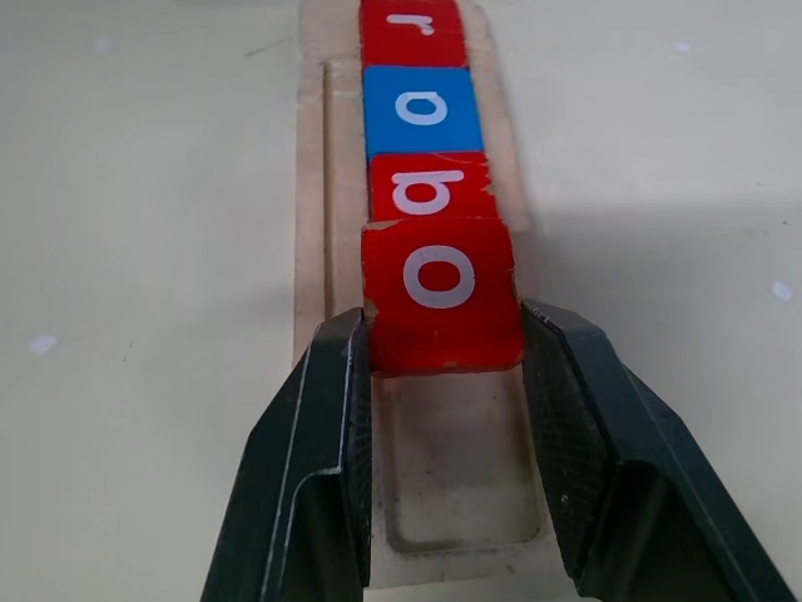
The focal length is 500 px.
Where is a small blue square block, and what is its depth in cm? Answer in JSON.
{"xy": [435, 99], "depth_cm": 13.9}
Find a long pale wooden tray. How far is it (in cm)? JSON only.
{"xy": [460, 513], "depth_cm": 10.0}
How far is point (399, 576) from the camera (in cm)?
9.5
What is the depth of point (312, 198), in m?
0.130
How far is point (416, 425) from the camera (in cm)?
10.7
